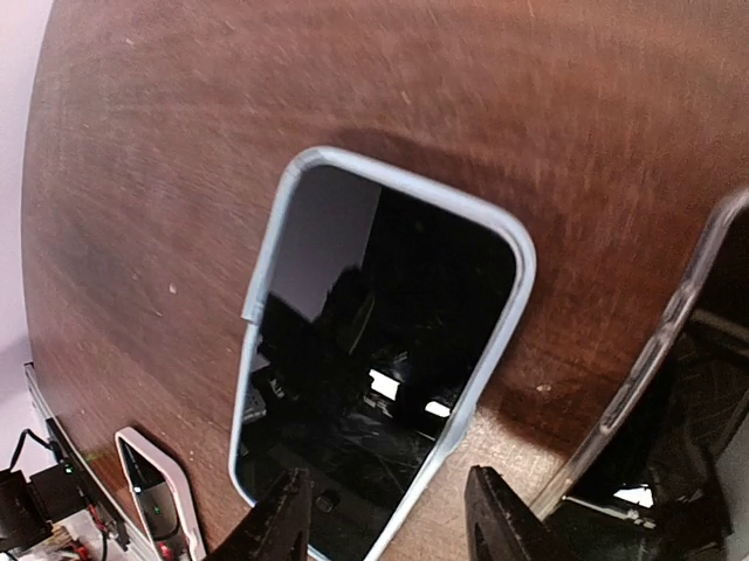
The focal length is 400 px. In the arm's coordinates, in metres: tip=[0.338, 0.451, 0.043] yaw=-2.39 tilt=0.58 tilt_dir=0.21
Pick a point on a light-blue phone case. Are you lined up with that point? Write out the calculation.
Light-blue phone case: at (265, 251)
Spot straight below the gripper: (416, 457)
Error right in the picture ≈ -0.052 m
Error up in the picture ≈ 0.058 m
Picture right, in the arm's axes = (cos(yaw), sin(yaw)) = (cos(-2.39), sin(-2.39)) = (-0.731, -0.683)
Picture up, in the arm's axes = (-sin(yaw), cos(yaw)) = (0.683, -0.731)
Move = error right × picture right + error up × picture up = -0.052 × (-0.731, -0.683) + 0.058 × (0.683, -0.731) = (0.078, -0.007) m
Goal = tip + move = (0.338, 0.451) + (0.078, -0.007) = (0.416, 0.444) m
Distance to move = √(0.078² + (-0.007)²) = 0.078 m
Lined up (within 0.02 m)? 0.078 ≥ 0.02, so no
